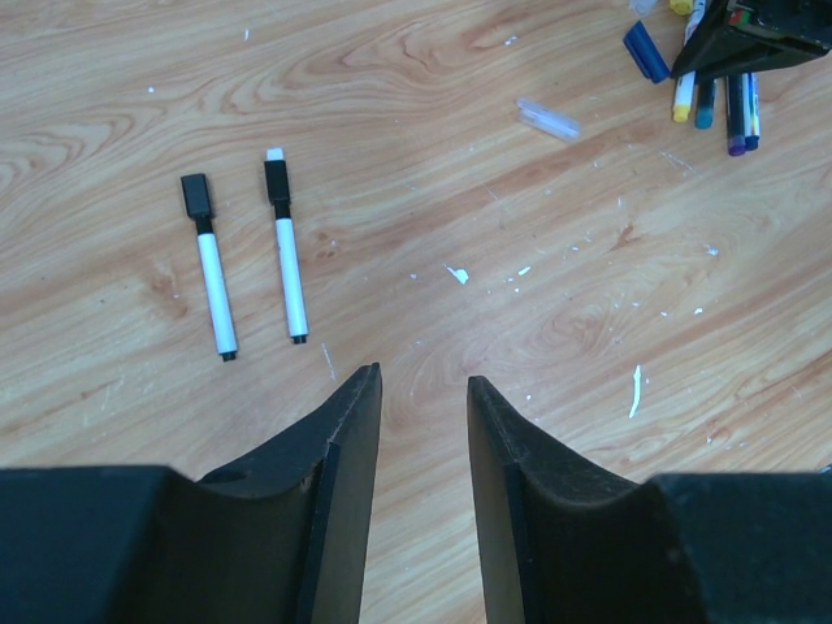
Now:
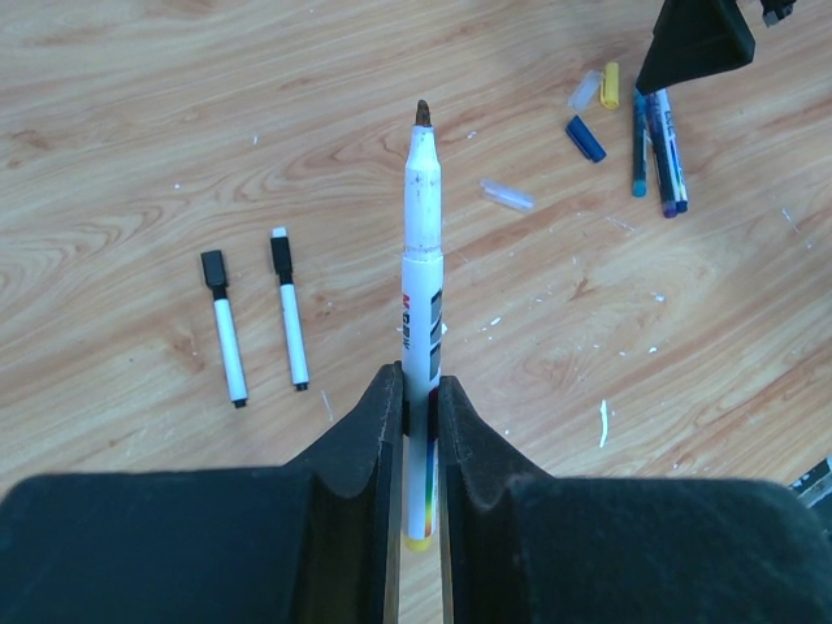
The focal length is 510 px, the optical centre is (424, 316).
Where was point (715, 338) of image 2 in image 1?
[769, 301]
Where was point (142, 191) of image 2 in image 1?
[108, 95]
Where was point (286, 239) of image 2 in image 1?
[283, 163]
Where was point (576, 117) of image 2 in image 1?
[638, 24]
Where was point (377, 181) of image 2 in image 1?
[394, 94]
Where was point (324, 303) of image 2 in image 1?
[327, 242]
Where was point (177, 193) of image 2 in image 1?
[152, 98]
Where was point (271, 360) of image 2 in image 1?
[265, 307]
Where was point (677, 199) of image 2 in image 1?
[748, 134]
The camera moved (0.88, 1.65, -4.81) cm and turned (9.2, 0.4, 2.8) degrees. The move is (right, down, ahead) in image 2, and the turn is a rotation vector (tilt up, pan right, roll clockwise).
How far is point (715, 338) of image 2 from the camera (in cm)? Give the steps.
Same point in image 1: (769, 301)
Lens distortion: small
Corrected for the turn = (769, 301) rotated by (-9.2, -0.4, -2.8) degrees = (767, 366)
Disparity in x = 767 - 715 = 52 px
Pixels from centre = 767 - 424 = 343 px
Depth = (focal length * move right - pixels from centre * move ahead) / disparity = (510 * 0.88 - 343 * (-4.81)) / 52 = (448.8 - (-1649.83)) / 52 = 2098.63 / 52 = 40.4 cm
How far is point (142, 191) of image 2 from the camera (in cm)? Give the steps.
Same point in image 1: (108, 95)
Lens distortion: small
Corrected for the turn = (108, 95) rotated by (-9.2, -0.4, -2.8) degrees = (111, 201)
Disparity in x = 111 - 142 = -31 px
Pixels from centre = 111 - 424 = -313 px
Depth = (focal length * move right - pixels from centre * move ahead) / disparity = (510 * 0.88 - (-313) * (-4.81)) / (-31) = (448.8 - 1505.53) / (-31) = -1056.73 / (-31) = 34.1 cm
